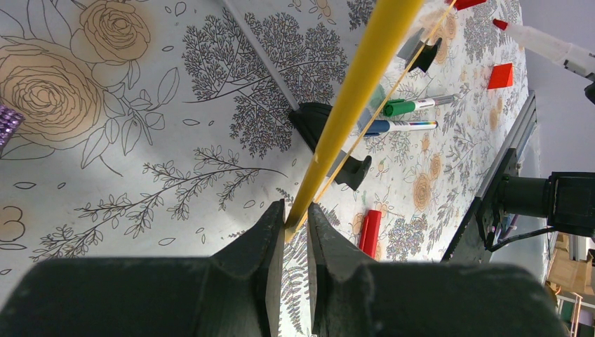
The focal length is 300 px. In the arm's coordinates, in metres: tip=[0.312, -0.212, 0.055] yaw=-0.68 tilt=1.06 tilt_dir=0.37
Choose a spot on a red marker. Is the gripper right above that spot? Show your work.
Red marker: pixel (571, 56)
Where the gripper would land: (245, 201)
Offset right in the image ~ 0.091 m
Offset up in the image ~ 0.072 m
Image right, in the arm's axes = (cos(yaw), sin(yaw)) = (cos(-0.68), sin(-0.68)) = (0.778, -0.629)
Image up, in the arm's axes = (-sin(yaw), cos(yaw)) = (0.629, 0.778)
Move = offset right * image right + offset up * image up = 0.091 * (0.778, -0.629) + 0.072 * (0.629, 0.778) = (0.116, -0.001) m
New position = tip + move = (0.312, -0.212) + (0.116, -0.001) = (0.428, -0.213) m
Distance to move = sqrt(0.116**2 + (-0.001)**2) = 0.116 m
Lined up (within 0.02 m)? 0.116 >= 0.02, so no
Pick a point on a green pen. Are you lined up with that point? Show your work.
Green pen: pixel (397, 107)
Where the gripper would land: (245, 201)
Offset right in the image ~ 0.154 m
Offset up in the image ~ 0.077 m
Image right, in the arm's axes = (cos(yaw), sin(yaw)) = (cos(-0.68), sin(-0.68)) = (0.778, -0.629)
Image up, in the arm's axes = (-sin(yaw), cos(yaw)) = (0.629, 0.778)
Move = offset right * image right + offset up * image up = 0.154 * (0.778, -0.629) + 0.077 * (0.629, 0.778) = (0.168, -0.037) m
New position = tip + move = (0.312, -0.212) + (0.168, -0.037) = (0.480, -0.249) m
Distance to move = sqrt(0.168**2 + (-0.037)**2) = 0.172 m
Lined up (within 0.02 m)? 0.172 >= 0.02, so no
